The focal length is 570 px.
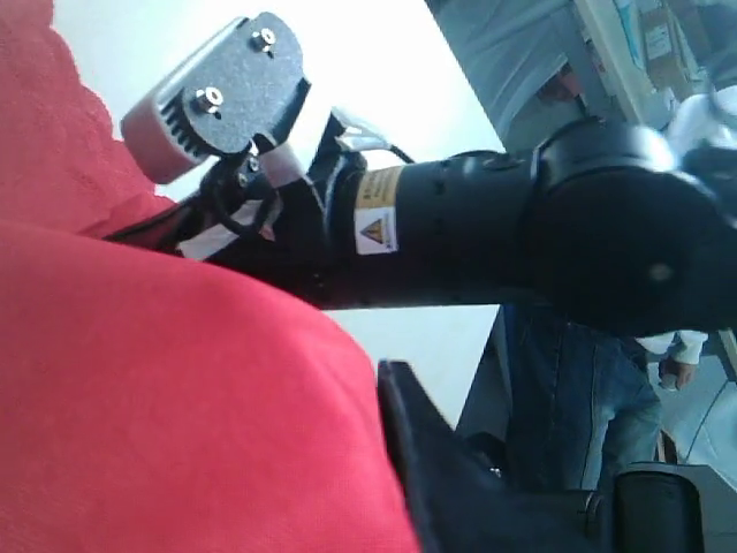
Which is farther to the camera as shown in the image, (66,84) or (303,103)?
(66,84)

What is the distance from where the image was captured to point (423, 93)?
1.907 feet

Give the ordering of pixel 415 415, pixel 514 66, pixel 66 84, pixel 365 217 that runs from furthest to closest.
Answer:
pixel 514 66 → pixel 66 84 → pixel 365 217 → pixel 415 415

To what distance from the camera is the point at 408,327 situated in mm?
465

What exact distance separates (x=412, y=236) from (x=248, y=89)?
2.75 inches

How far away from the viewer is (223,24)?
1.282 ft

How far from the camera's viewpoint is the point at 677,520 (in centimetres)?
34.6

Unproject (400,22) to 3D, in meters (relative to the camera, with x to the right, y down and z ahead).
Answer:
(0.034, -0.232, 0.579)

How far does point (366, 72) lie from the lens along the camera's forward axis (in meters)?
0.51

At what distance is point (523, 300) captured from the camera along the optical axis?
19.3 centimetres

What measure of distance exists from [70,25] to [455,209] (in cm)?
24.3

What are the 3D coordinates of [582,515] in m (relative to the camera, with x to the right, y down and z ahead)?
(0.143, 0.175, 0.379)

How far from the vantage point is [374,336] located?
429 mm

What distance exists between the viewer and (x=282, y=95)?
0.18m

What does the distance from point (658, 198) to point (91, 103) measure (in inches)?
10.32

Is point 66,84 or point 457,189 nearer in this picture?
point 457,189

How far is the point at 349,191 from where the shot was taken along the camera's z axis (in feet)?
0.66

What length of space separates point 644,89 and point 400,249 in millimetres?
1363

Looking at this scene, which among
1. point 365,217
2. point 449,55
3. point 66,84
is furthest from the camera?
point 449,55

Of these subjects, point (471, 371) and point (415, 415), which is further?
point (471, 371)

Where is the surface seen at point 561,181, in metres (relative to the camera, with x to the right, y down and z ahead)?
(0.057, -0.021, 0.168)

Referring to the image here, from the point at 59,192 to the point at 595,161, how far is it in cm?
22.8

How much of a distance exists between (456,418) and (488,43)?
3.290 ft
